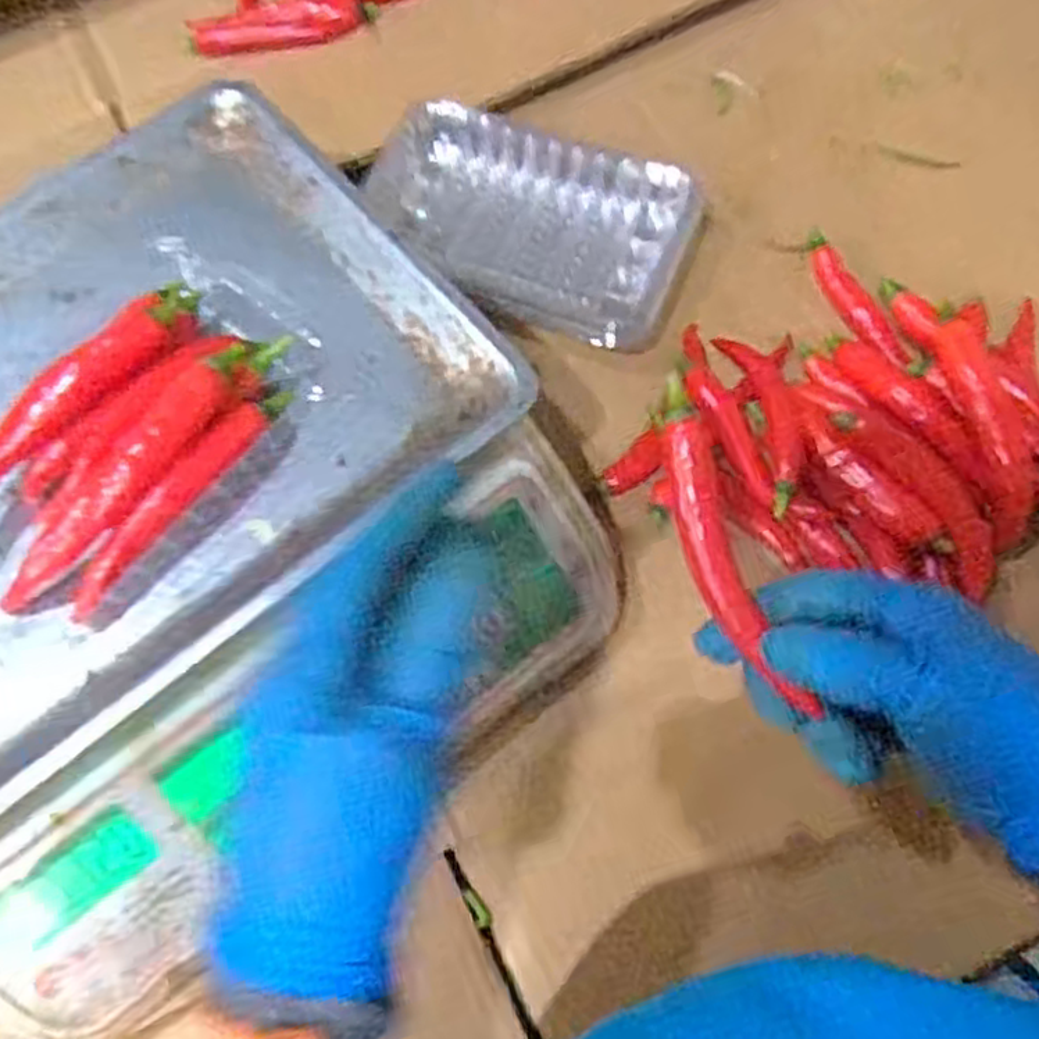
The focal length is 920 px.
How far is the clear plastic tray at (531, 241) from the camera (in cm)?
53.9
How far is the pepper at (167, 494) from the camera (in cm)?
37.1
